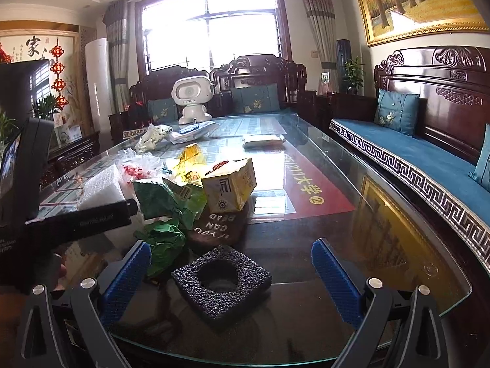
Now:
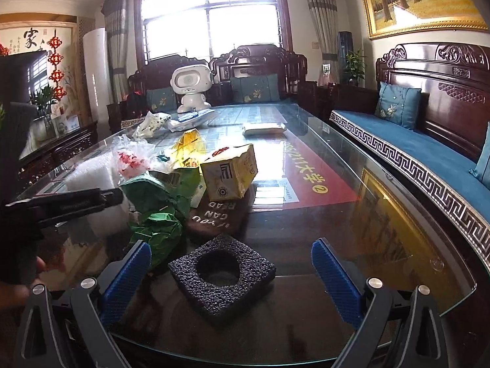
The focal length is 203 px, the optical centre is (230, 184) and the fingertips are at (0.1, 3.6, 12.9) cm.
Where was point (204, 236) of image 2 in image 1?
[205, 246]
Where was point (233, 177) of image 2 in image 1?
[232, 191]
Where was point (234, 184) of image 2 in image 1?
[233, 198]
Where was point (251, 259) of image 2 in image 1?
[248, 268]
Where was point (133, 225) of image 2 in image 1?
[139, 235]
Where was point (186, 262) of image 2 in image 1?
[188, 271]
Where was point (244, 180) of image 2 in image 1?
[242, 193]
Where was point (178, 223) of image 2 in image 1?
[180, 234]
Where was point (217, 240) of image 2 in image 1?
[217, 250]
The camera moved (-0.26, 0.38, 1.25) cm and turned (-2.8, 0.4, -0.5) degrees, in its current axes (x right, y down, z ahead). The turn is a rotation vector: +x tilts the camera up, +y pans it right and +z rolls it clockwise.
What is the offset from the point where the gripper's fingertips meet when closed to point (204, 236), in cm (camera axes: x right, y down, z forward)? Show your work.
Match in image 1: (205, 246)
Lens distortion: small
With the camera's turn undone = (205, 246) rotated by (2.8, -0.4, 0.5) degrees = (203, 235)
Parallax in x = 203 - 204 = -1 px, too small to triangulate
Depth ≈ 20.4 cm
Right of the camera = (x - centre x) · depth / focal length = (204 - 230) · 20.4 / 203 = -2.6 cm
Down from the camera = (y - centre y) · depth / focal length = (236 - 184) · 20.4 / 203 = 5.2 cm
Offset = (right, down, depth) - fingertips = (-2.6, 5.2, 20.4) - (0.1, 3.6, 12.9) = (-2.7, 1.6, 7.5) cm
Is that point where the fingertips would close? no
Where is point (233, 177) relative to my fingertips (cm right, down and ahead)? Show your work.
Match in image 1: (232, 191)
Lens distortion: small
With the camera's turn undone = (232, 191) rotated by (2.8, -0.4, 0.5) degrees = (231, 181)
Parallax in y = 181 - 177 = 4 px, too small to triangulate
Depth ≈ 21.3 cm
Right of the camera = (x - centre x) · depth / focal length = (233 - 230) · 21.3 / 203 = 0.3 cm
Down from the camera = (y - centre y) · depth / focal length = (177 - 184) · 21.3 / 203 = -0.7 cm
Offset = (right, down, depth) - fingertips = (0.3, -0.7, 21.3) - (0.1, 3.6, 12.9) = (0.2, -4.3, 8.4) cm
Is that point where the fingertips would close? no
